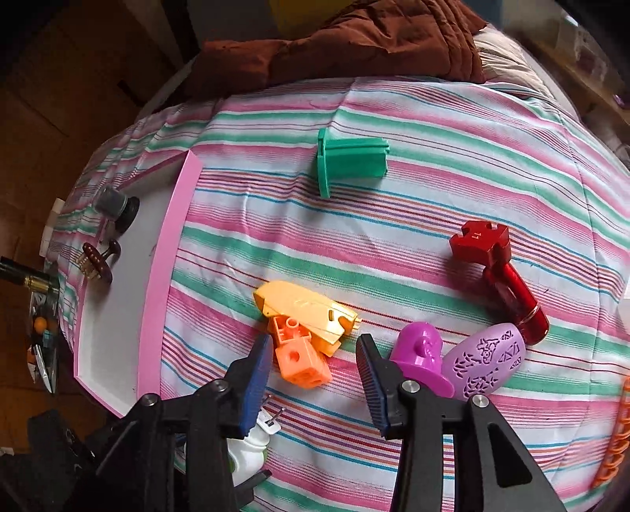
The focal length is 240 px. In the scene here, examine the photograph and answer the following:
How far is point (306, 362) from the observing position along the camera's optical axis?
0.428ft

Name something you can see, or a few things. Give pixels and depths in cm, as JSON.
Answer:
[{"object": "striped cloth", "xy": [433, 158], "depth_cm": 19.1}, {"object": "orange block", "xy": [301, 364], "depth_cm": 13.0}, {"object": "pink tray", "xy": [165, 284], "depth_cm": 20.3}]

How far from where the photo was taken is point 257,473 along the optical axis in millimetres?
125

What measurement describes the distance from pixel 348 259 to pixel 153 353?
192 millimetres

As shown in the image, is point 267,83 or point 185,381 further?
point 267,83

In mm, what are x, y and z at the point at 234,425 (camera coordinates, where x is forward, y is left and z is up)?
(61, 24, -45)

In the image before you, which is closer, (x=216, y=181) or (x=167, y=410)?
(x=167, y=410)

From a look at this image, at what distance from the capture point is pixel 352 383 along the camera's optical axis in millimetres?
153

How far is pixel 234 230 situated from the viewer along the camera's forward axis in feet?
0.686

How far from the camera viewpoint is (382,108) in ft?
0.717

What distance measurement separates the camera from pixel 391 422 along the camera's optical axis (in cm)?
6.6

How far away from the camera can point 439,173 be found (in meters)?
0.185

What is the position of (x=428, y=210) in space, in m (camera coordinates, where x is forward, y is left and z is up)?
(0.179, -0.095, 0.054)

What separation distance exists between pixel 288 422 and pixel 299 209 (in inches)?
6.72

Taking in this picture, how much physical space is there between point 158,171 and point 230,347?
0.248 meters

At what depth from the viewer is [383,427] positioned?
0.066 metres

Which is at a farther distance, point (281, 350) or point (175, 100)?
point (175, 100)

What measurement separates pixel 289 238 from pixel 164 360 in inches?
6.50
